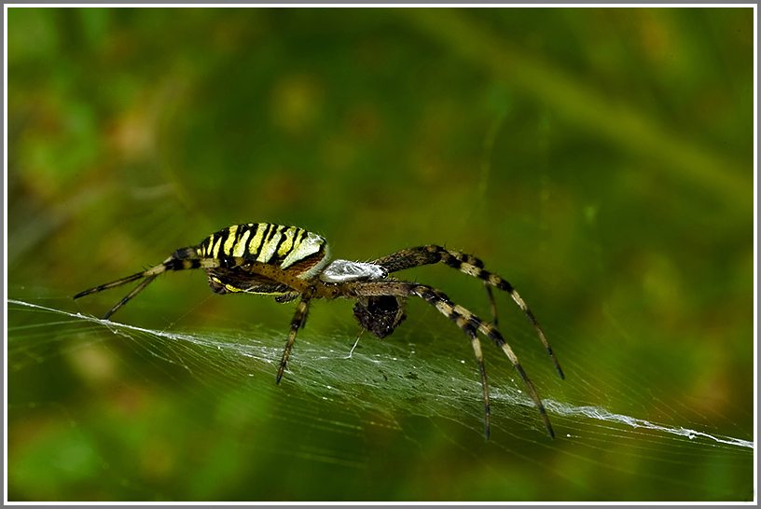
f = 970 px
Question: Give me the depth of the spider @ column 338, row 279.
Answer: 81 mm

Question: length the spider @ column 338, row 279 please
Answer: 38 mm

